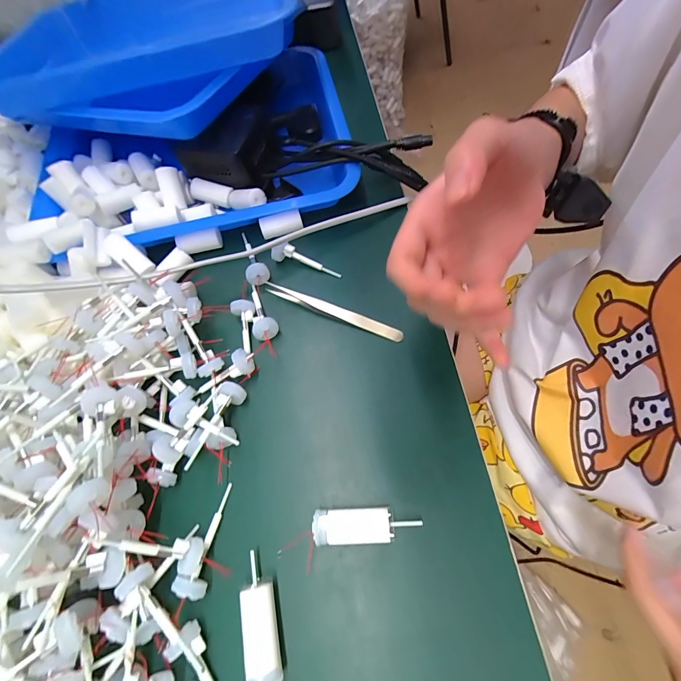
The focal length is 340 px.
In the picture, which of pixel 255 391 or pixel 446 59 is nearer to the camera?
pixel 255 391

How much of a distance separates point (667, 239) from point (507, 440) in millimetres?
252

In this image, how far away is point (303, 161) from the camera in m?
0.343

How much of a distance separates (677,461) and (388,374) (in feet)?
0.647

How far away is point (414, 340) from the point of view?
0.281 meters

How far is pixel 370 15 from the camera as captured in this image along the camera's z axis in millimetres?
1281

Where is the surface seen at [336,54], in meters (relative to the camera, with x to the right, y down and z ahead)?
(-0.005, -0.383, 0.458)

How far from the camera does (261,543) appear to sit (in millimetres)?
232

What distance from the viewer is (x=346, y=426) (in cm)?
26.2

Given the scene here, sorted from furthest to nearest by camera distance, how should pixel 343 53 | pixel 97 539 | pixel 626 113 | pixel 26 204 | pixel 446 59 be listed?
pixel 446 59
pixel 343 53
pixel 26 204
pixel 626 113
pixel 97 539

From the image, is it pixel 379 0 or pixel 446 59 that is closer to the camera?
pixel 379 0

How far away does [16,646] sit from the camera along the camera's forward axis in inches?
7.39

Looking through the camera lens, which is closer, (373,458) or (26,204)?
(373,458)

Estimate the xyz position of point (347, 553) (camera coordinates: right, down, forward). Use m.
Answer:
(0.005, 0.141, 0.226)

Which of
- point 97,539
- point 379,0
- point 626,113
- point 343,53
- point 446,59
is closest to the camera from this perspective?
point 97,539

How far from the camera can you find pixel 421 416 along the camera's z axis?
0.262 metres

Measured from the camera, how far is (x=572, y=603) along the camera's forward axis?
803 mm

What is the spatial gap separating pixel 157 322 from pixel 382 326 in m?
0.176

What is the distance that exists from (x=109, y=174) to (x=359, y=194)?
257 millimetres

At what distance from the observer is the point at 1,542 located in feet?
0.576

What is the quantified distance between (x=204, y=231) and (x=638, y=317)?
0.370m

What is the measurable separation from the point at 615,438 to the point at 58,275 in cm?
52.6

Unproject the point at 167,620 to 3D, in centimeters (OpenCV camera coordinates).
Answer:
(-10.3, 16.6, 20.2)
